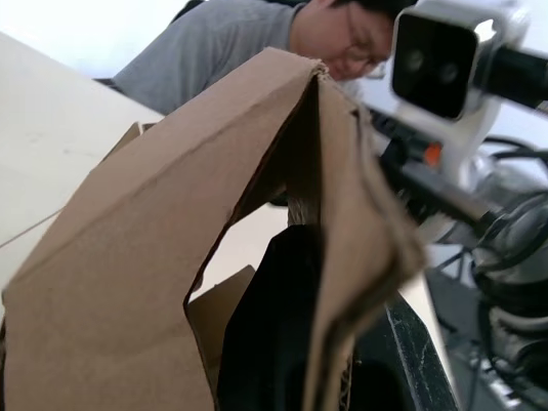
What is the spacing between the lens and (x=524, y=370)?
32.4 cm

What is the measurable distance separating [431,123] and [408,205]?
0.136 feet

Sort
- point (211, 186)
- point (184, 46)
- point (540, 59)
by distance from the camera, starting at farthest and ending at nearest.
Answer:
point (184, 46) > point (540, 59) > point (211, 186)

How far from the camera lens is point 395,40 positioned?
18.6cm

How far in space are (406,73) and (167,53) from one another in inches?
28.93

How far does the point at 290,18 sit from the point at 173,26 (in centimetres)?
24.5

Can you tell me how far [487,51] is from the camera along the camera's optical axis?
160 millimetres

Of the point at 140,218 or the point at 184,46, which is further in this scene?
the point at 184,46

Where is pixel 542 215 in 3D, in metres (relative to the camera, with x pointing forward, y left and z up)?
(0.245, -0.164, -0.006)

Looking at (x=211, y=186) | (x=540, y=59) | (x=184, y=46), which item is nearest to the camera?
(x=211, y=186)

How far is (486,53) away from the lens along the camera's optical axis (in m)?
0.160

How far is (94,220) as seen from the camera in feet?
0.204

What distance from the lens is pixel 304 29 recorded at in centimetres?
82.6

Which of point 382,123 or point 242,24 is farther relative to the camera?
point 242,24

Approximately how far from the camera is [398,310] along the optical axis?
0.068 m

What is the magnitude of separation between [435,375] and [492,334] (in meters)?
0.320

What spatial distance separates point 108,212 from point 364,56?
835 mm

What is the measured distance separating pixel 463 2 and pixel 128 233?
17.1 centimetres

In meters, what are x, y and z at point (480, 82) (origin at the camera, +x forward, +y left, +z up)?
(0.167, -0.086, 0.051)

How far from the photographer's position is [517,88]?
15.9 centimetres

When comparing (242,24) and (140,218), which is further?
(242,24)

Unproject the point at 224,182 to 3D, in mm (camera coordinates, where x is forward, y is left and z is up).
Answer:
(60, 7, 3)

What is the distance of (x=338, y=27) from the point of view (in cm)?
80.1
